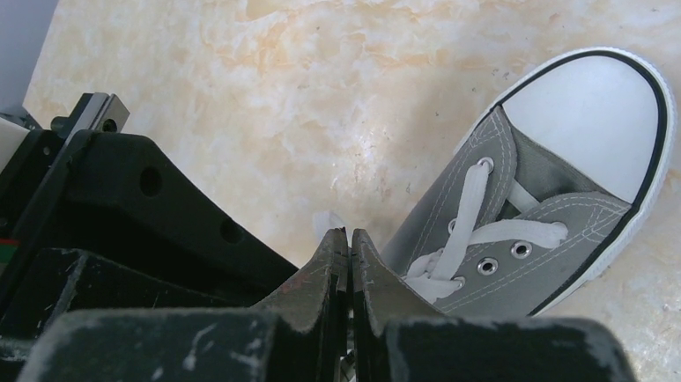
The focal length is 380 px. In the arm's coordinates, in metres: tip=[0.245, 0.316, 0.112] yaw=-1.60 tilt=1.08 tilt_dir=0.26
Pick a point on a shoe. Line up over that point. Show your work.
Shoe: pixel (526, 217)
Going straight down, the gripper lands at: (401, 238)
Gap right in the picture ~ 0.061 m
Gap up in the picture ~ 0.009 m
Picture right, in the arm's axes = (cos(yaw), sin(yaw)) = (cos(-1.60), sin(-1.60)) = (-0.029, -1.000)
Picture up, in the arm's axes = (-sin(yaw), cos(yaw)) = (1.000, -0.029)
Move = gap right * picture right + gap up * picture up = 0.061 * (-0.029, -1.000) + 0.009 * (1.000, -0.029) = (0.007, -0.061) m
New position = tip + move = (0.245, 0.316) + (0.007, -0.061) = (0.252, 0.255) m
Length of the move = sqrt(0.007**2 + (-0.061)**2) = 0.061 m
Lined up before the move (within 0.02 m)? 0.061 >= 0.02, so no
